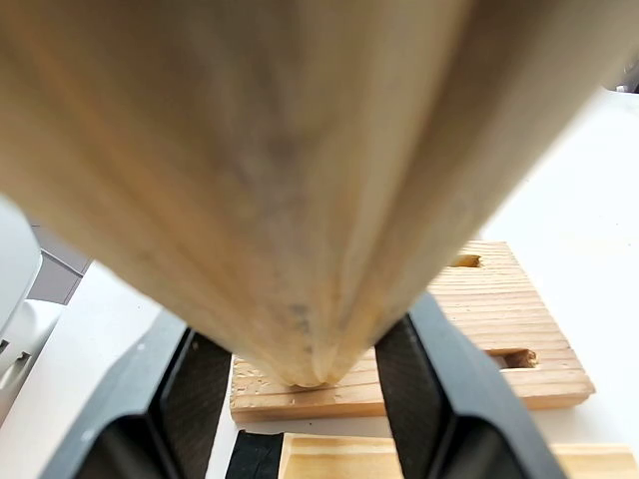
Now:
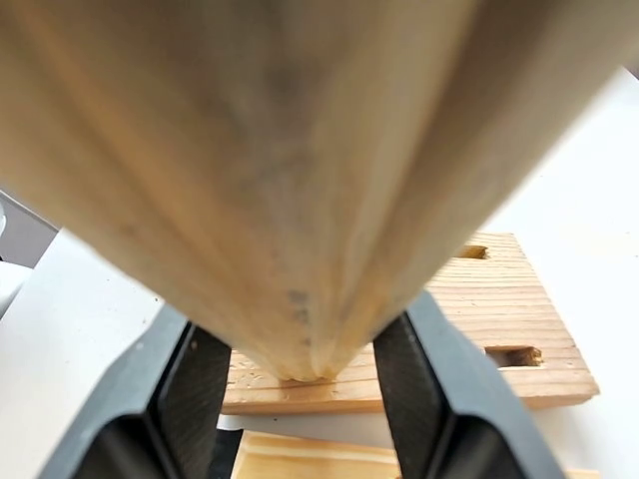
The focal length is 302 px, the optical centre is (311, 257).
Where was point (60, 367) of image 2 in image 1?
hidden
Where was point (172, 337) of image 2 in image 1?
on the gripper
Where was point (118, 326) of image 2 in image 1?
hidden
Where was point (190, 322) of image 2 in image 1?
on the gripper
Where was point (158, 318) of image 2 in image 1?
on the gripper
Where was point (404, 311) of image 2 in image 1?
on the gripper
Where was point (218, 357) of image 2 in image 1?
on the gripper
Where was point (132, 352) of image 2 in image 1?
on the gripper
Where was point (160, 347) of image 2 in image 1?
on the gripper
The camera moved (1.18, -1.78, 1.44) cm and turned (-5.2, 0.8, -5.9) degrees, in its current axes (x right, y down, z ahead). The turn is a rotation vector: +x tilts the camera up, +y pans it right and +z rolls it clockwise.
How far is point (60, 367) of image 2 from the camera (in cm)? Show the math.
Match in image 1: hidden, so can't triangulate
Depth by eye ≈ 19.0 cm
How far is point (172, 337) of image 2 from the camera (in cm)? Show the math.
Match in image 1: it moves with the camera, so can't triangulate
Depth by eye ≈ 6.5 cm
